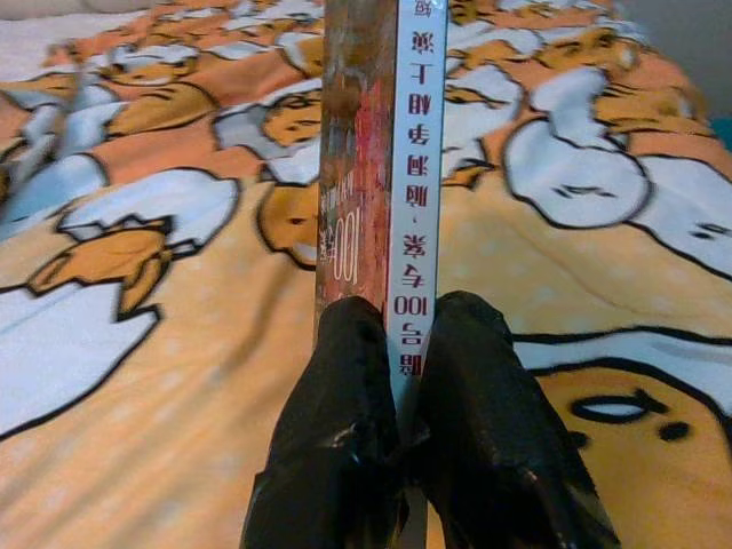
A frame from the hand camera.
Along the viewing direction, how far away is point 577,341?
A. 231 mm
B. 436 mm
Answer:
A. 231 mm
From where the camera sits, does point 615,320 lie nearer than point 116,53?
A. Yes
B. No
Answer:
A. Yes
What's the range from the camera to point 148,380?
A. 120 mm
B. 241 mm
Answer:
B. 241 mm
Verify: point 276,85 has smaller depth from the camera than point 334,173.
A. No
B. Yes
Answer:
A. No
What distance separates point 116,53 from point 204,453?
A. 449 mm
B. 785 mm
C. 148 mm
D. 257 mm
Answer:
B. 785 mm
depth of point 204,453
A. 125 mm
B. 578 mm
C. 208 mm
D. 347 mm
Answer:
C. 208 mm
